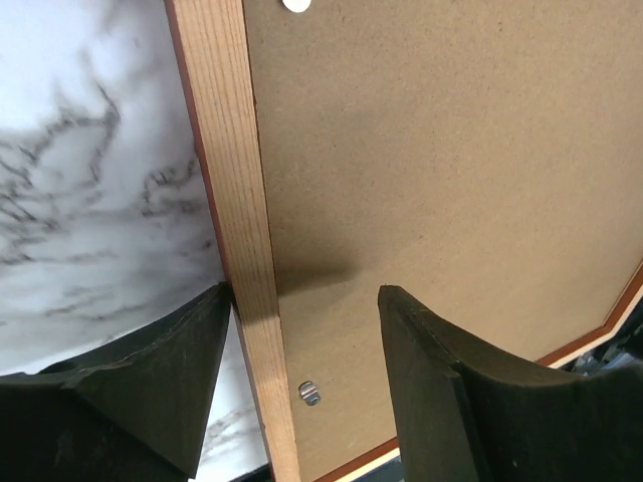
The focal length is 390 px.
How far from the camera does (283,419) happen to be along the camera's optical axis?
0.191 metres

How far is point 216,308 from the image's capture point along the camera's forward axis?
13.1 cm

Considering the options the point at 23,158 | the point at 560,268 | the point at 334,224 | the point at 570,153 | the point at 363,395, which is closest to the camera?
the point at 23,158

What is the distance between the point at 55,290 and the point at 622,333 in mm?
500

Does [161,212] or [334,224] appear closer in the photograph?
[161,212]

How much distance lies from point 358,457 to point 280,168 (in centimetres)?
24.1

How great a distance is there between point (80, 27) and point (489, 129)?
0.143 m

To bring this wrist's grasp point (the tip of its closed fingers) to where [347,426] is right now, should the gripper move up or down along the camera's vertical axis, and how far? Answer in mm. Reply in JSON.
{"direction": "down", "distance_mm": 96}

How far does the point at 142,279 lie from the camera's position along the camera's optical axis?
13.2 cm

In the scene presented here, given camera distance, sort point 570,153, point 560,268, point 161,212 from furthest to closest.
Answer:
1. point 560,268
2. point 570,153
3. point 161,212

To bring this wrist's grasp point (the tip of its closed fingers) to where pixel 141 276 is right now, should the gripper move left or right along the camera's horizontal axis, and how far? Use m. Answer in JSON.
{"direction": "left", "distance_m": 0.055}

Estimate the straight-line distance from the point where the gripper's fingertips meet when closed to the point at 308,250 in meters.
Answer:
0.017

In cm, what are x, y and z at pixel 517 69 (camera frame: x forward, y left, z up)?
(15.0, -7.4, 6.8)

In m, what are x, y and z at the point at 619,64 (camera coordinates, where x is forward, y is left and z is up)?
(0.175, -0.133, 0.082)

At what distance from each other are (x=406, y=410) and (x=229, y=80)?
10.0 cm

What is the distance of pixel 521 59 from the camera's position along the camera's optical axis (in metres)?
0.148

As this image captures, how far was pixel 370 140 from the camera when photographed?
0.451 ft

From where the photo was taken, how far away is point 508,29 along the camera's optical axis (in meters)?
0.137

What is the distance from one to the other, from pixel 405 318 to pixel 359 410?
6.19 inches

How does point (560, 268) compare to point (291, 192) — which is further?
point (560, 268)

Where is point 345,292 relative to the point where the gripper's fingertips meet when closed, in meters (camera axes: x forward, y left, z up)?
(0.026, -0.016, -0.002)

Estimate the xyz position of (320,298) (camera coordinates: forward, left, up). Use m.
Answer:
(0.171, 0.001, -0.023)

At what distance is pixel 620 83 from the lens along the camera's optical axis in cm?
18.3

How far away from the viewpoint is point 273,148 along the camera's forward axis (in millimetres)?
123

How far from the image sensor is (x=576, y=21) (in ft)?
0.492

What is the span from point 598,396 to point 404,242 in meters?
0.136
